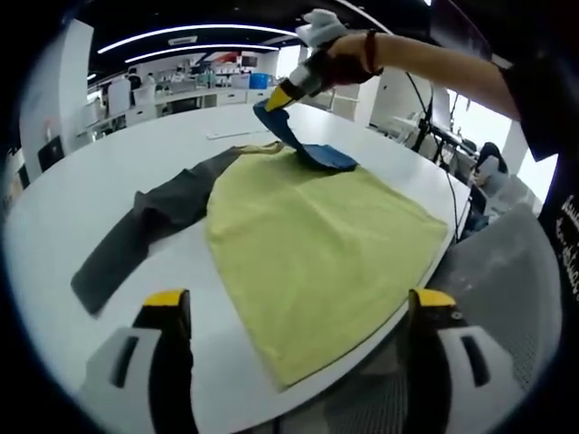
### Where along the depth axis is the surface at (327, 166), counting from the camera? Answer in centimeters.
39.0 centimeters.

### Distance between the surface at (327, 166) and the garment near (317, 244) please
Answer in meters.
0.212 meters.

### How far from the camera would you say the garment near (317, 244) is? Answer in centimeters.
23.2 centimeters.

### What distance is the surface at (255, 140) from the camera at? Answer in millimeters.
490 millimeters.

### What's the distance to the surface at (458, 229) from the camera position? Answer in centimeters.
30.3 centimeters.

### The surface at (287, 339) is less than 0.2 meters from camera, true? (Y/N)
Y.

